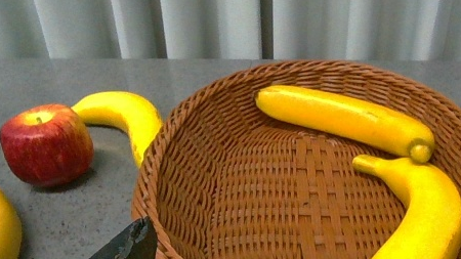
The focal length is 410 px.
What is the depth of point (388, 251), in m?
0.234
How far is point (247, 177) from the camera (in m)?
0.353
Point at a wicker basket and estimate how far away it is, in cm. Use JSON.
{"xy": [257, 203], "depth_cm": 32.4}
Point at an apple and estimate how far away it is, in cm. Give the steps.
Location: (45, 141)
Edges: (33, 107), (61, 184)
Span in the image = √((61 − 33)² + (184 − 107)²) = 82 px
True span ≈ 7.1 cm
Distance from the camera = focal length × true span / span in the image = 410 × 7.1 / 82 = 35.5 cm
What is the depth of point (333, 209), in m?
0.318
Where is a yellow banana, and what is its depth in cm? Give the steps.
Location: (369, 123)
Edges: (341, 135), (352, 97)
Span in the image = √((352 − 341)² + (135 − 97)²) = 40 px
True span ≈ 3.8 cm
Distance from the camera = focal length × true span / span in the image = 410 × 3.8 / 40 = 39.0 cm
